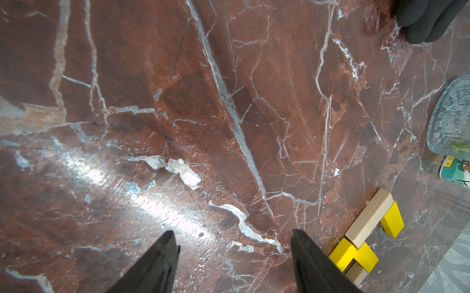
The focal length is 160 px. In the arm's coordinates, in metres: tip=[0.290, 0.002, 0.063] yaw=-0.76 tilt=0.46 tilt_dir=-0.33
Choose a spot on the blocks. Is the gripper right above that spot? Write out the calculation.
Blocks: pixel (368, 218)
Spot straight below the gripper: (209, 191)
Offset right in the image ~ 0.235 m
Offset up in the image ~ -0.092 m
Image right, in the arm's axes = (cos(yaw), sin(yaw)) = (cos(-0.76), sin(-0.76)) = (0.725, -0.689)
Image up, in the arm's axes = (-sin(yaw), cos(yaw)) = (0.689, 0.725)
Move = offset right * image right + offset up * image up = 0.235 * (0.725, -0.689) + (-0.092) * (0.689, 0.725) = (0.107, -0.229) m
New position = tip + move = (0.290, 0.002) + (0.107, -0.229) = (0.397, -0.227) m
Length of the move = sqrt(0.107**2 + (-0.229)**2) = 0.253 m
Lined up (within 0.02 m)? 0.253 >= 0.02, so no
